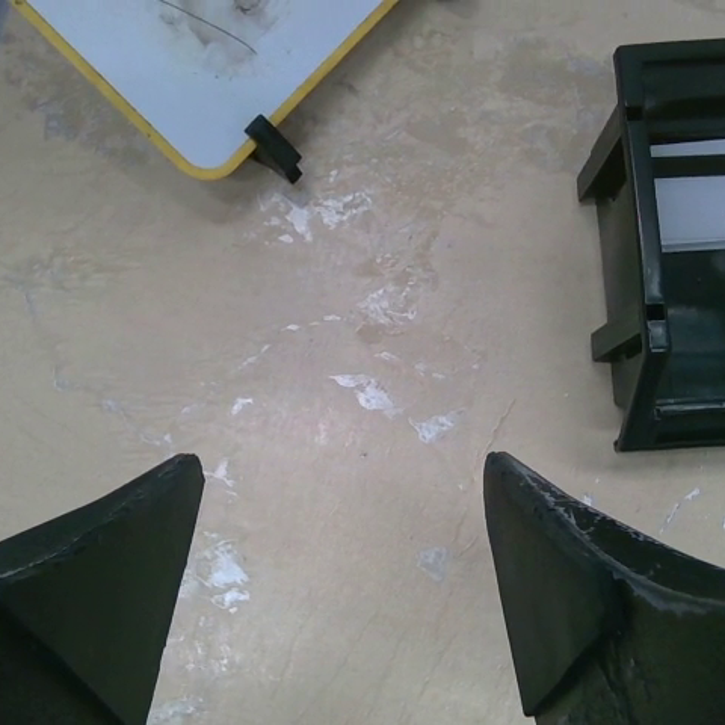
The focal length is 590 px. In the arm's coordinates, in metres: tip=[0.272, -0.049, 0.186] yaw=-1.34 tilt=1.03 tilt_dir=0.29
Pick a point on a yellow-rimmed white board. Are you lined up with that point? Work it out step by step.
Yellow-rimmed white board: pixel (192, 68)
Going straight down, the gripper lands at: (382, 477)
Offset right in the picture ≈ -0.094 m
Offset up in the picture ≈ 0.206 m
Picture right, in the arm's axes = (cos(yaw), sin(yaw)) = (cos(-1.34), sin(-1.34)) = (0.229, -0.973)
Picture up, in the arm's axes = (-sin(yaw), cos(yaw)) = (0.973, 0.229)
Move = offset right × picture right + offset up × picture up = -0.094 × (0.229, -0.973) + 0.206 × (0.973, 0.229) = (0.179, 0.139) m
New position = tip + move = (0.272, -0.049) + (0.179, 0.139) = (0.451, 0.090) m
Length of the move = √(0.179² + 0.139²) = 0.227 m
Lined up (within 0.02 m)? 0.227 ≥ 0.02, so no
